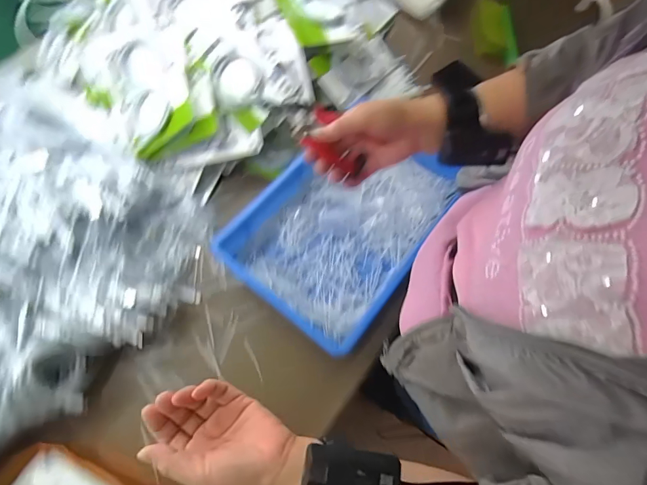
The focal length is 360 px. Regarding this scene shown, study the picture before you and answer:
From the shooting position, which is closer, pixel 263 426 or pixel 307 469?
pixel 307 469

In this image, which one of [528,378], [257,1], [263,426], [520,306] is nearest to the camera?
[528,378]

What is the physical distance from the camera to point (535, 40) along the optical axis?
1713 mm

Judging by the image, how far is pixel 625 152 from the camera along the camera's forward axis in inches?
7.65

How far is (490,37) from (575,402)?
0.803 metres

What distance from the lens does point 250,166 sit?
632 mm

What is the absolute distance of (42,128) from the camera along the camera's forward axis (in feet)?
1.666

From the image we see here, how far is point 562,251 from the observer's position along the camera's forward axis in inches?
7.74

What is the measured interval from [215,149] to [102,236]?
0.201m

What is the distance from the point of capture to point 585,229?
0.196 meters

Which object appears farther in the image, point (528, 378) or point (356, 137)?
point (356, 137)

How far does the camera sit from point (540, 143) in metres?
0.242

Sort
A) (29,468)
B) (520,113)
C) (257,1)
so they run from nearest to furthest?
(520,113) < (29,468) < (257,1)

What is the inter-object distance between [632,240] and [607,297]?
33mm

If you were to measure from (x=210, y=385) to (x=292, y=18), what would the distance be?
59.1cm

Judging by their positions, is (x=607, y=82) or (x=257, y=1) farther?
(x=257, y=1)

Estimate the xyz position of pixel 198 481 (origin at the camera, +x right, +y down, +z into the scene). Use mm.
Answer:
(-91, 175, 272)

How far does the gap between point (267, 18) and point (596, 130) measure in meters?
0.598

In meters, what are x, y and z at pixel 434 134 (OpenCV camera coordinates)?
(0.119, -0.115, 0.383)

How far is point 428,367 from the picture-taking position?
0.380 m

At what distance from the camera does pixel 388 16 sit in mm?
760

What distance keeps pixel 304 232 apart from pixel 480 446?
0.366m

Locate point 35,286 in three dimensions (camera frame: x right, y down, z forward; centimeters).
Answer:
(-36.4, 5.6, 47.9)
